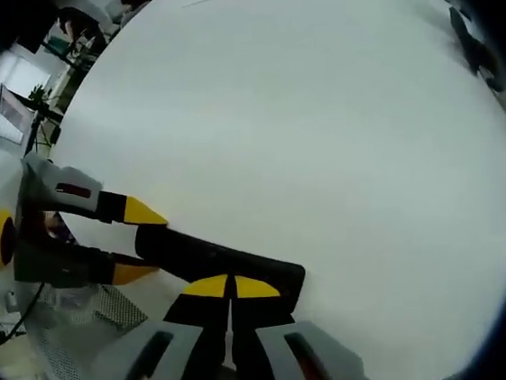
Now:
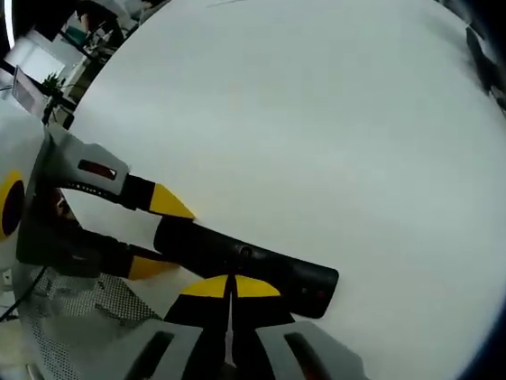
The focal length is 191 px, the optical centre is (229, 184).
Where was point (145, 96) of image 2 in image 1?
[123, 104]
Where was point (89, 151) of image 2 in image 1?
[65, 174]
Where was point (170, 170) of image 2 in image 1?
[147, 177]
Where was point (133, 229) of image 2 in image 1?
[118, 238]
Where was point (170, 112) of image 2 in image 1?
[145, 120]
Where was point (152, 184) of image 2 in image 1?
[124, 197]
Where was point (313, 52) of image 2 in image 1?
[281, 46]
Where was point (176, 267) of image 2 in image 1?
[156, 270]
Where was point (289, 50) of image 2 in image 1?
[257, 46]
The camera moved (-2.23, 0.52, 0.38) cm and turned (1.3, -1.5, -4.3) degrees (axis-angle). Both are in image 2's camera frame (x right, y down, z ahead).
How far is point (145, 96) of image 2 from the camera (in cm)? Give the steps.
Match in image 1: (123, 104)
Lens distortion: too large to triangulate
Depth by eye ≈ 26.6 cm
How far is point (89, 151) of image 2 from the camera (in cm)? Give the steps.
Match in image 1: (65, 174)
Lens distortion: too large to triangulate
Depth by eye ≈ 10.1 cm
